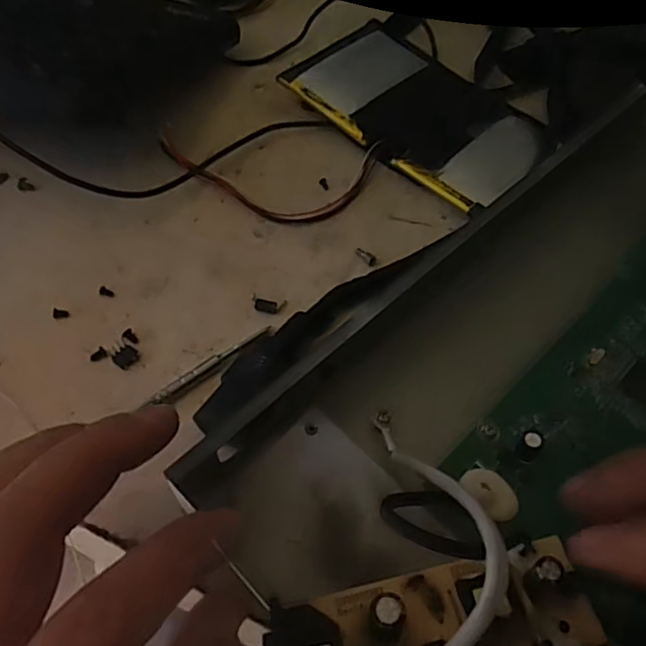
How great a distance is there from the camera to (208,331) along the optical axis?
0.838ft

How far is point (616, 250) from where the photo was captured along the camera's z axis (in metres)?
0.27

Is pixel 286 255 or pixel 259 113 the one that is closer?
pixel 286 255

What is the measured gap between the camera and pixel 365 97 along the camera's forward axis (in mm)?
322

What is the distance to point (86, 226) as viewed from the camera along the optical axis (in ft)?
0.94

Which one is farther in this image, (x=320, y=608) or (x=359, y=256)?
(x=359, y=256)

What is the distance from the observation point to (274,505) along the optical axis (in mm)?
211

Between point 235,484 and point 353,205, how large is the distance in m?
0.15

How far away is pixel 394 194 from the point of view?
300 millimetres

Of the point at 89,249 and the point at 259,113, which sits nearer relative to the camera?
the point at 89,249

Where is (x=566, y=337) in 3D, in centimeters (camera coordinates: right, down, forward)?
(10.1, 0.6, 24.6)

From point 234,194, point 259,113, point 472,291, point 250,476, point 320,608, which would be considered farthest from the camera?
point 259,113

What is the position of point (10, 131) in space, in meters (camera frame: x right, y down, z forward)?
(-0.143, -0.088, 0.272)

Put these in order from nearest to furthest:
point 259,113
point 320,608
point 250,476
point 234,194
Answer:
1. point 320,608
2. point 250,476
3. point 234,194
4. point 259,113

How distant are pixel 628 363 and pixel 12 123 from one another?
28.8 centimetres

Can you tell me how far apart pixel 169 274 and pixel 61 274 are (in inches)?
1.89

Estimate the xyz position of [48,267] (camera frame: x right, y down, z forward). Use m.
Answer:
(-0.125, -0.025, 0.270)

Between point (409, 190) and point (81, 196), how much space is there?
6.50 inches

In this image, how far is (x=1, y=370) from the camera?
0.798 ft

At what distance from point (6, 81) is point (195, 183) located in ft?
0.31

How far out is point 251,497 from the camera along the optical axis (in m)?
0.21

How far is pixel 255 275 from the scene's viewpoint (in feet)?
0.89
